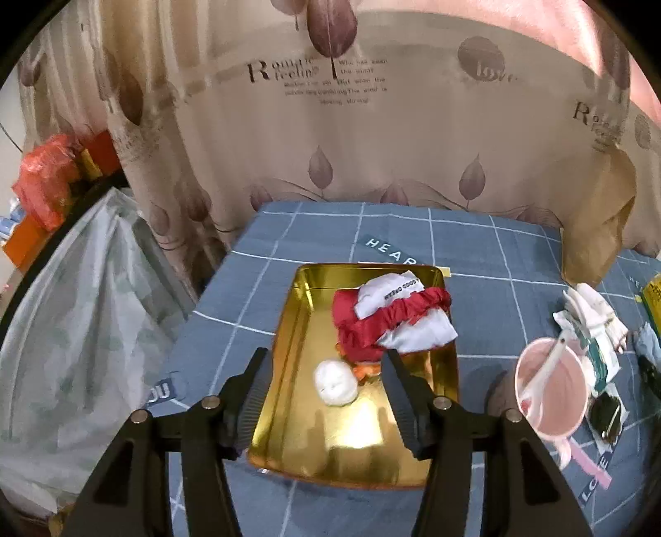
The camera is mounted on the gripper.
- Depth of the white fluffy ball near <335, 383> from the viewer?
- Approx. 225 mm.
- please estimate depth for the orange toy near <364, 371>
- Approx. 231 mm.
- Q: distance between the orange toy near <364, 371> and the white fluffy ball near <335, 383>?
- Approx. 30 mm.
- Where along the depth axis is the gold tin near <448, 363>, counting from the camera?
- Approx. 215 mm.
